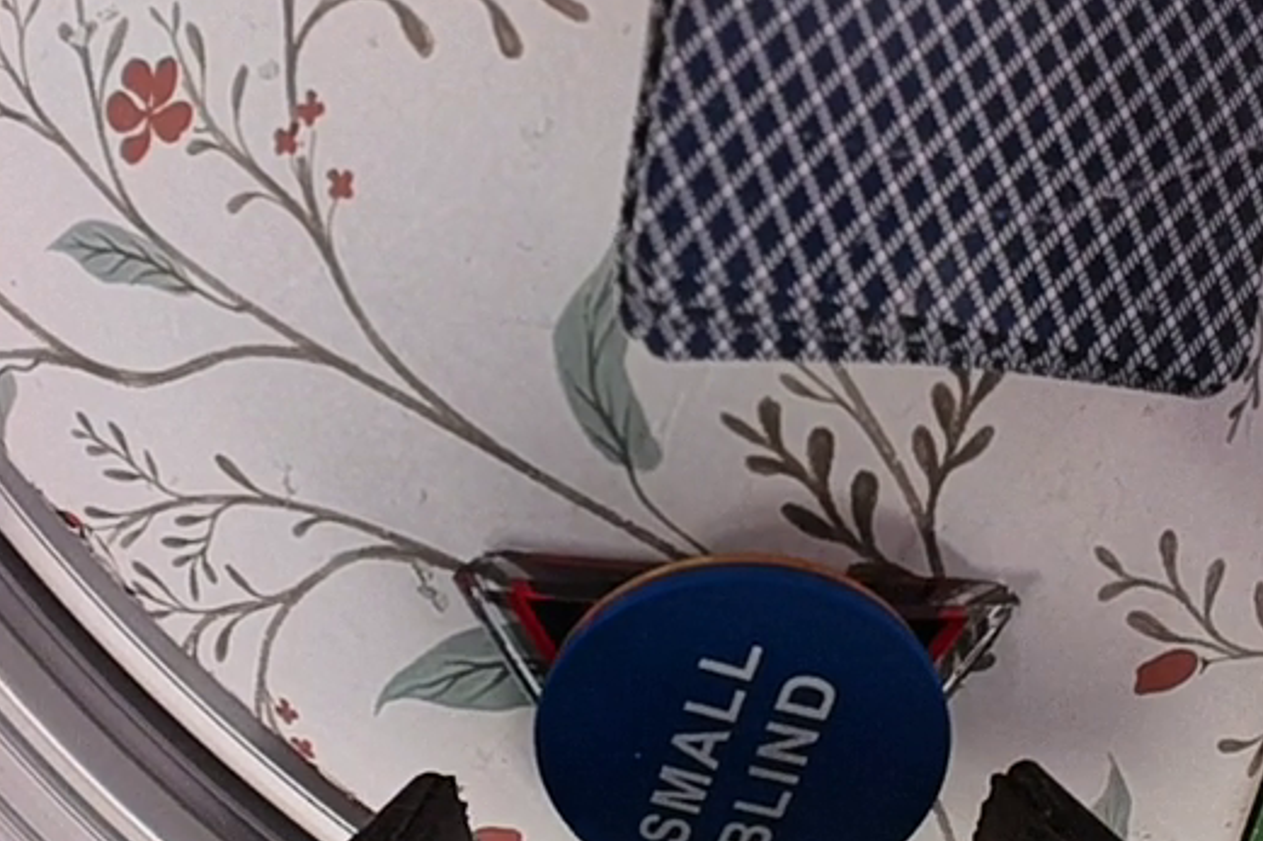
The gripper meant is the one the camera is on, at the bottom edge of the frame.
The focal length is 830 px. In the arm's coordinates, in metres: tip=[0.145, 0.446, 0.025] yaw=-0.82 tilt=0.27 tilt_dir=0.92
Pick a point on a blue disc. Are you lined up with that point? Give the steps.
Blue disc: pixel (745, 735)
Going straight down, the gripper lands at: (724, 815)
Offset right in the image ~ 0.003 m
Offset up in the image ~ 0.015 m
Image right, in the arm's axes = (cos(yaw), sin(yaw)) = (cos(-0.82), sin(-0.82)) = (0.682, -0.731)
Image up, in the arm's axes = (-sin(yaw), cos(yaw)) = (0.731, 0.682)
Move = offset right * image right + offset up * image up = 0.003 * (0.682, -0.731) + 0.015 * (0.731, 0.682) = (0.013, 0.008) m
Target = tip + move = (0.145, 0.446) + (0.013, 0.008) = (0.158, 0.454) m
Length of the move = sqrt(0.013**2 + 0.008**2) = 0.015 m
Lined up (within 0.02 m)? 0.015 < 0.02, so yes
